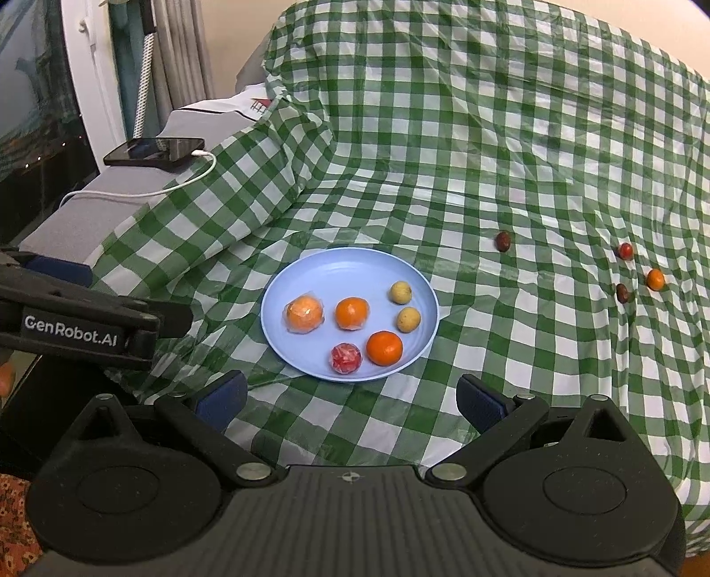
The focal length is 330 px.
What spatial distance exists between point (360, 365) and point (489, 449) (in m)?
0.276

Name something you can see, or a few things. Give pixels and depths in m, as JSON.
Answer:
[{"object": "light blue plate", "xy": [342, 271], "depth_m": 0.433}, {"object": "phone", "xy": [155, 151], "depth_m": 0.375}, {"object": "wrapped red fruit", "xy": [346, 357], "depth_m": 0.318}]

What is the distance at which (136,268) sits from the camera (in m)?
0.292

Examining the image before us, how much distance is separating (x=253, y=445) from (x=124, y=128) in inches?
40.09

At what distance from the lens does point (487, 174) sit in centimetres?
58.8

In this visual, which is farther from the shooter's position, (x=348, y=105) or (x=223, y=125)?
(x=348, y=105)

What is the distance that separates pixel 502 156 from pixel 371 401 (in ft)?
1.760

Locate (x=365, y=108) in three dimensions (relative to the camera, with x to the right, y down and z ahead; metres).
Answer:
(0.027, -0.391, 0.613)

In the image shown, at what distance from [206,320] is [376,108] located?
529mm

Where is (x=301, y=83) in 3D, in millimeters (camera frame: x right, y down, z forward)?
(-117, -478, 629)

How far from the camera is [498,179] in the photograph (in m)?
0.582

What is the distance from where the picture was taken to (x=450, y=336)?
367mm

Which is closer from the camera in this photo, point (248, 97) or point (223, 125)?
point (223, 125)

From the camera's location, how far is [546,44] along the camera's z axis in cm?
43.5

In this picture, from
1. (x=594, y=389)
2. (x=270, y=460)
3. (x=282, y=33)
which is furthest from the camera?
(x=282, y=33)

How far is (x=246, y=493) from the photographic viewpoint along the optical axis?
49 mm

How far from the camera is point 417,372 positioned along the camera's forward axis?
33.6 centimetres

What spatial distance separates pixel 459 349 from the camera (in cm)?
35.3
